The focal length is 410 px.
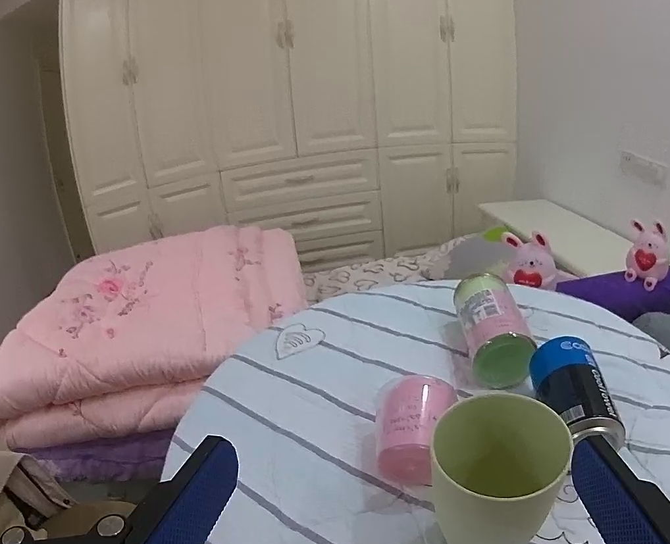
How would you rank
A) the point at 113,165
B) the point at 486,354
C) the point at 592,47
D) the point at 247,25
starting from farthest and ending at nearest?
the point at 113,165 > the point at 247,25 > the point at 592,47 > the point at 486,354

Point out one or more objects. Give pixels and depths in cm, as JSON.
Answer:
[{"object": "folded pink quilt", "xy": [147, 336], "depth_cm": 87.4}, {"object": "small pink container", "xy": [411, 429], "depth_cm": 26.8}, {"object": "pale green cup", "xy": [500, 479], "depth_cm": 22.9}, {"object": "blue-black can", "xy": [578, 389], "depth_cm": 26.0}, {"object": "pink-green canister", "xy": [490, 327], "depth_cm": 35.6}]

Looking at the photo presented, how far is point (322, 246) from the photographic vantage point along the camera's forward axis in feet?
7.054

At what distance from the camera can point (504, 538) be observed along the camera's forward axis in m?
0.173

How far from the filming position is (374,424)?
34.5 cm

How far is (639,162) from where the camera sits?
1.140 meters

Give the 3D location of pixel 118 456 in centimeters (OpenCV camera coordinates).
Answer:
(-57.0, 43.4, 84.6)

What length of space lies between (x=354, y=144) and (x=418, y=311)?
5.309ft

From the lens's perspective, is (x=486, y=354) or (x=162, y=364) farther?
(x=162, y=364)

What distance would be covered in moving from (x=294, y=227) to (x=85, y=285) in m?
1.147

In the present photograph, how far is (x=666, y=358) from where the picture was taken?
0.340m

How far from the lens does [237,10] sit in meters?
1.640

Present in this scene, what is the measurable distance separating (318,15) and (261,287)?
1398 mm

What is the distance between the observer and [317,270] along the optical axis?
2.191 metres

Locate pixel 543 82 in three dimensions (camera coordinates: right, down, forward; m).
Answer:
(0.969, -0.975, 1.656)

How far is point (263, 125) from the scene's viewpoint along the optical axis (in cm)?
189.2

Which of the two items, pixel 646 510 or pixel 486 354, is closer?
pixel 646 510

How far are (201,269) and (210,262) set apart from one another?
0.168 ft
